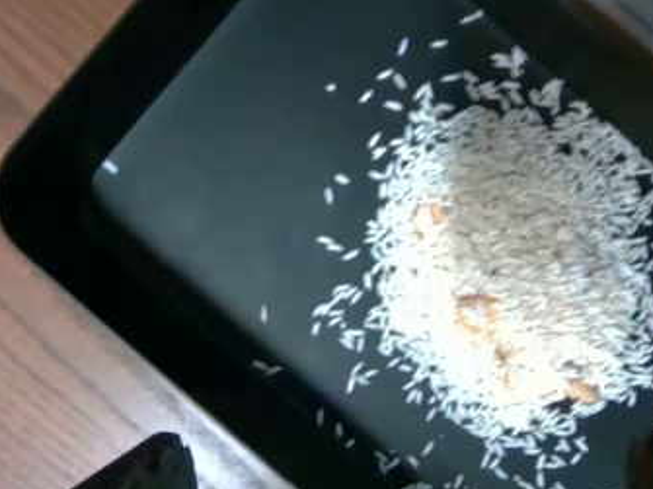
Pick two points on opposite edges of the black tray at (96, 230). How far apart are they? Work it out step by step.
Real size ≈ 19.3 cm
Edge pixels: (262, 454), (618, 43)
Apparent size = sqrt((618 - 262)^2 + (454 - 43)^2) = 544 px
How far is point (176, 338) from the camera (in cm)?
24.4
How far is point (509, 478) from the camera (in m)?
0.26
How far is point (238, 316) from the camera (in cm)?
25.4
